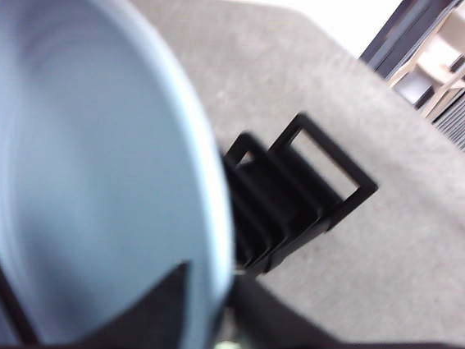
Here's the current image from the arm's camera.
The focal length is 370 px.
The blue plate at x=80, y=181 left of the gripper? yes
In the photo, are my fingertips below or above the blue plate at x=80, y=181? below
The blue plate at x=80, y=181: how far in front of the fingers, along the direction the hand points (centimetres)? 7.6 centimetres
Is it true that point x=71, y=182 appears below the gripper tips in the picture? no
